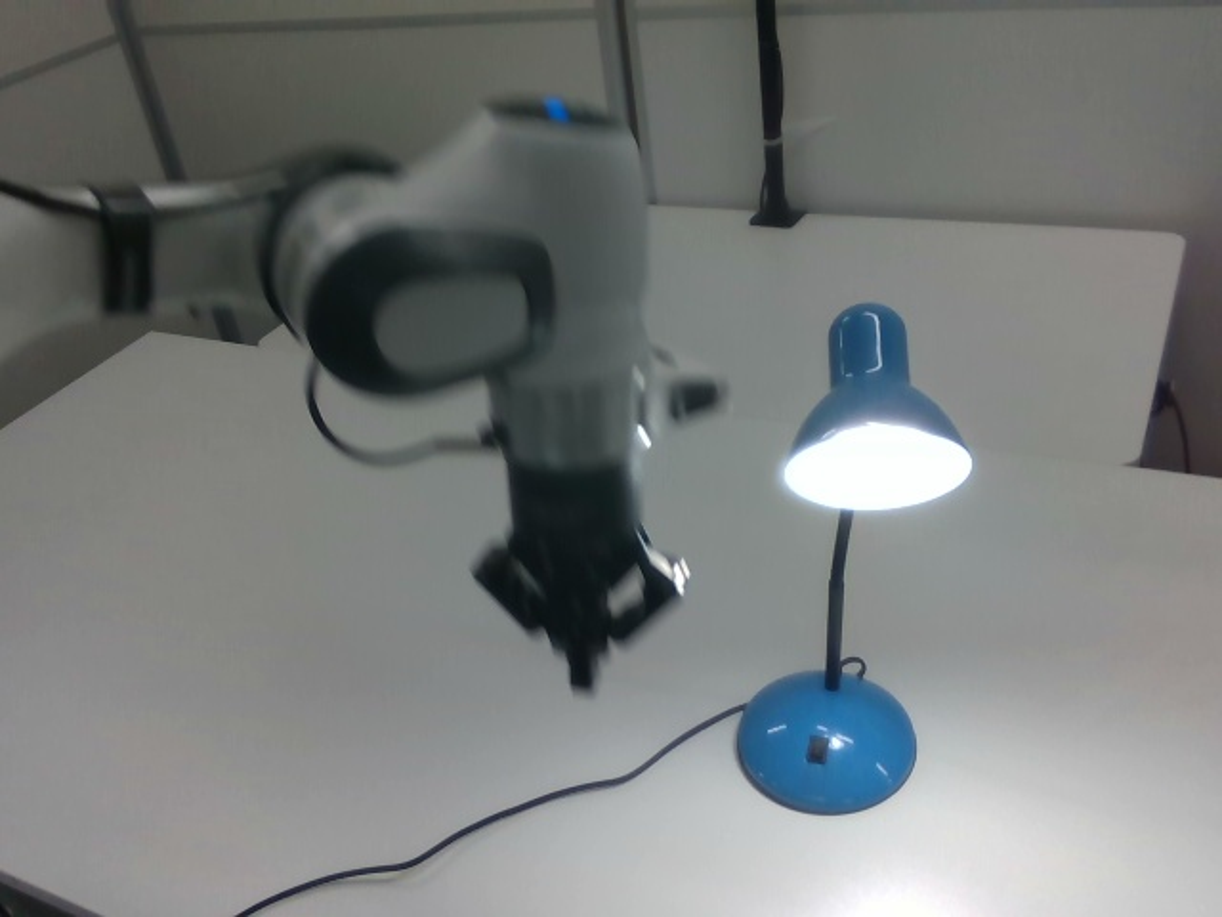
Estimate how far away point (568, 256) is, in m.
0.539
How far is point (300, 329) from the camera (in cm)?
51.9
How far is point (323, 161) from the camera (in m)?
0.576
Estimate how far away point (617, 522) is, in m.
0.625
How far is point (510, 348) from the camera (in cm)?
53.5
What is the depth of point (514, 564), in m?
0.677
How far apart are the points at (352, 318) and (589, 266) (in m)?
0.114
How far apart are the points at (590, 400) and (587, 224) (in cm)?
8.9
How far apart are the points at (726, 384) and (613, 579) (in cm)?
12.7
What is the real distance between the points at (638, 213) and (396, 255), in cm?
12.7
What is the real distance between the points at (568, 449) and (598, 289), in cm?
8.6
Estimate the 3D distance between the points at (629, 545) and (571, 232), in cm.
19.1
